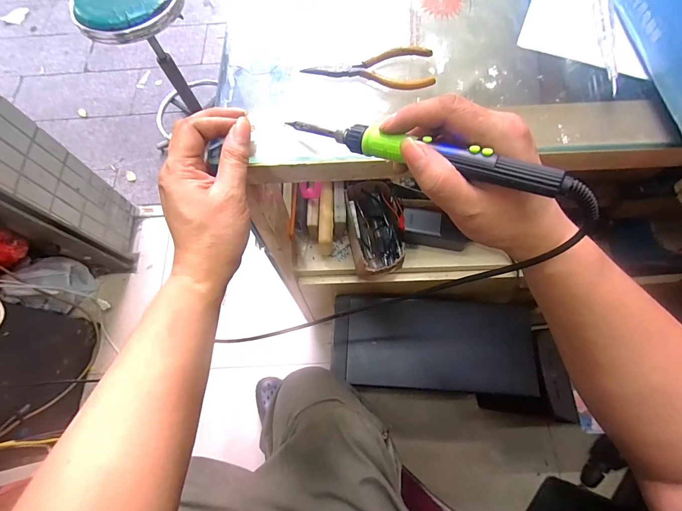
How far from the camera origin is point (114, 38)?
1.027 metres

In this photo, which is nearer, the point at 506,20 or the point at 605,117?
the point at 605,117

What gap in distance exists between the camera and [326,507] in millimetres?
427

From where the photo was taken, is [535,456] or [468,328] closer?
[468,328]

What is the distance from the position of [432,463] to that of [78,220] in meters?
1.316

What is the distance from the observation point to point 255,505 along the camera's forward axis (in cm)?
47.1

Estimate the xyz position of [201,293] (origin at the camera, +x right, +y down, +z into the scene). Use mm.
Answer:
(-110, 30, 264)

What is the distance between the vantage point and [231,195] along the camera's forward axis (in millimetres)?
270

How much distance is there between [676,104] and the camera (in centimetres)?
29.4

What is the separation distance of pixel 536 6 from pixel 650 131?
0.179 meters

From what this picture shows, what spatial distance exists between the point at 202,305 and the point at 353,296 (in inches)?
18.78

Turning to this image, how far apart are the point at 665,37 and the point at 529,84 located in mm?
189

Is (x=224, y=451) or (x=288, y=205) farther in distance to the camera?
(x=224, y=451)

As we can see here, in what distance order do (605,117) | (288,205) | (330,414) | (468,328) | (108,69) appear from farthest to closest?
(108,69) → (468,328) → (288,205) → (330,414) → (605,117)

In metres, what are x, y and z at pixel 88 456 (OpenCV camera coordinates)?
(-0.157, 0.125, 0.209)

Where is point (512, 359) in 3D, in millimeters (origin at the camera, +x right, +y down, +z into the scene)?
(351, 213, 685)

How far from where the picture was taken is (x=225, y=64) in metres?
0.341

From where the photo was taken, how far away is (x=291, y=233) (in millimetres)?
584

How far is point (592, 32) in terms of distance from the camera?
338mm

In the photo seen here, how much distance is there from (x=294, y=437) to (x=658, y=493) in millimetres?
393

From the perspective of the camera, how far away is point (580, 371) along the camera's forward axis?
28.9 cm

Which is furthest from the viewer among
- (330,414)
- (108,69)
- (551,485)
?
(108,69)

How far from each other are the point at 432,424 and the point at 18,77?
2.774m
